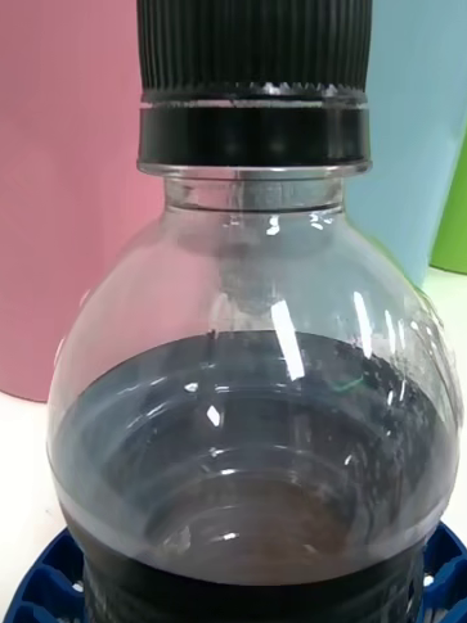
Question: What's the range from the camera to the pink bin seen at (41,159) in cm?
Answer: 21.2

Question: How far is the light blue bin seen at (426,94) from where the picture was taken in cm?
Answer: 27.6

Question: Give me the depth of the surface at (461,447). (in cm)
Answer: 25.3

